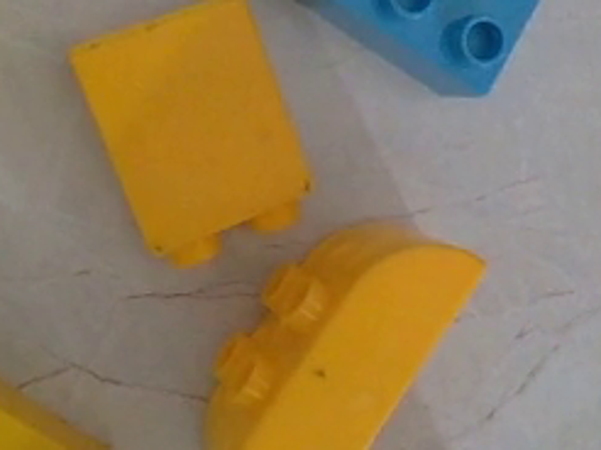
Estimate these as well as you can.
1. If the image were rotated 180 degrees, which side would the yellow sloped brick at (191, 118) be on, right or left?
right
2. If I want to set a napkin beside the yellow curved brick at (326, 380) on the side facing the yellow sloped brick at (191, 118), which side of the yellow curved brick at (326, 380) is that in the image, left or right?
left
3. In a coordinate system for this image where y increases upward, would the yellow curved brick at (326, 380) get a lower y value than the yellow sloped brick at (191, 118)?
yes
